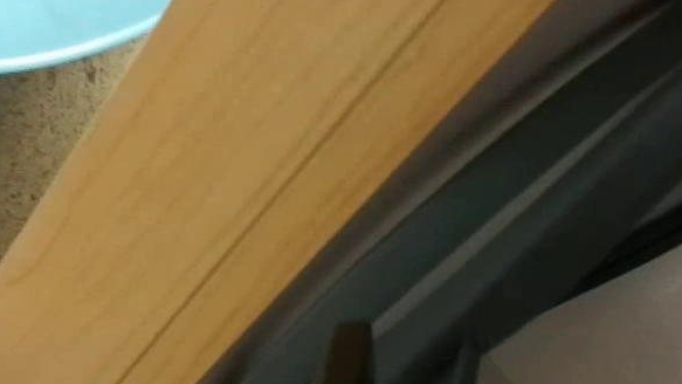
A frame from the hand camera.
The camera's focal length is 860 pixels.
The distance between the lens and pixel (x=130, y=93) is 22.6 centimeters.
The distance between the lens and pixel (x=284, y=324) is 22.1 centimeters.
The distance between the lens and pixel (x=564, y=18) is 17.6 centimeters.
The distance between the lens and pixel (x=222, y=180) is 21.5 centimeters.
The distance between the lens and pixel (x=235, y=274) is 21.7 centimeters.
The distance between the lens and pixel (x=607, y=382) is 43.6 centimeters.
